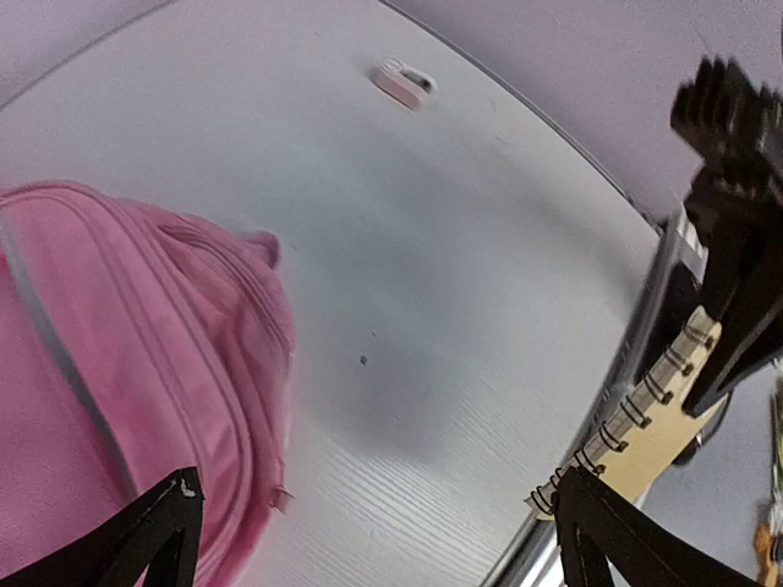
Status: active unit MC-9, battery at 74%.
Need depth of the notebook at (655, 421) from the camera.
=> Around 13 cm
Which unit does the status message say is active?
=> The active unit is MC-9.
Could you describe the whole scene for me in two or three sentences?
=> A light-coloured table runs diagonally through the view, with a bunched piece of pink fabric with a grey stripe on the left and a small pink and white object near the far edge. On the right, a cream spiral-bound pad is by a dark mechanical gripper. Two black fingertips poke in along the bottom of the picture.
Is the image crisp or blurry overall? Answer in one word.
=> Blurry
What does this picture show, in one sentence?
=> A pale tabletop holds a large pink fabric item and a small pink and white object, with a spiral-bound notepad by a dark mechanical gripper at the right.
